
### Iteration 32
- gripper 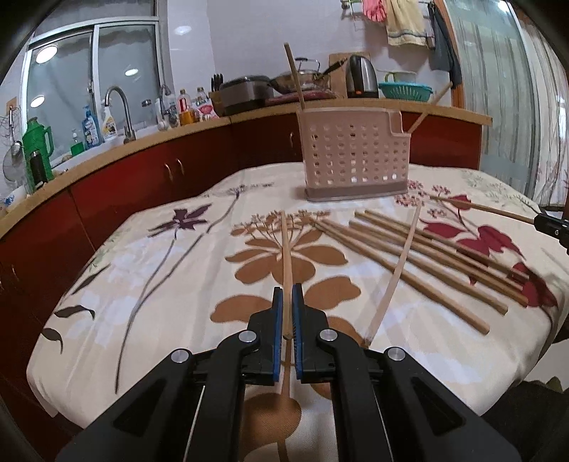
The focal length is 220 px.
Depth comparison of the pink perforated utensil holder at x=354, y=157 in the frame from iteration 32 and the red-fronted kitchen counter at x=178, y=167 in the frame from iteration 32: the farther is the red-fronted kitchen counter.
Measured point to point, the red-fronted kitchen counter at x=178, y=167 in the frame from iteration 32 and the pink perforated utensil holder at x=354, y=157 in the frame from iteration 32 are 69.6 centimetres apart.

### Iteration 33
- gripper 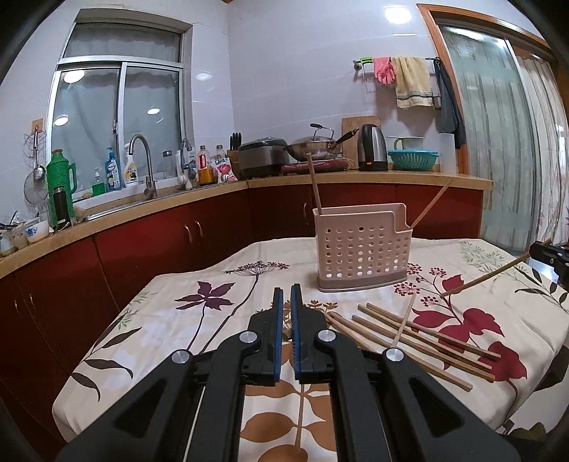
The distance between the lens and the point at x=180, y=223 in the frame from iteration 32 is 35.4 centimetres.
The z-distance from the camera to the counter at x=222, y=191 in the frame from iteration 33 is 95.8 centimetres.
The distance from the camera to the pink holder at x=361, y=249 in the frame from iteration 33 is 36.4 centimetres.
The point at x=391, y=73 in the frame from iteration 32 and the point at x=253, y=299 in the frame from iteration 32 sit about 119.9 centimetres from each other.
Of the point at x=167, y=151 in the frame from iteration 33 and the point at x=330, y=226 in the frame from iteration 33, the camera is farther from the point at x=167, y=151 in the frame from iteration 33.
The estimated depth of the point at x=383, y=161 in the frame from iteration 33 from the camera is 89.8 centimetres.
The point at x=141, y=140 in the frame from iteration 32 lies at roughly 56.4 centimetres from the camera.
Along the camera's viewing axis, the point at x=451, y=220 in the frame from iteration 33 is 66.4 centimetres out.
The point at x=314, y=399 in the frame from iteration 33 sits 18.9 centimetres from the camera.
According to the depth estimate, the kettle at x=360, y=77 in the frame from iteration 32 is 69.1 centimetres from the camera.
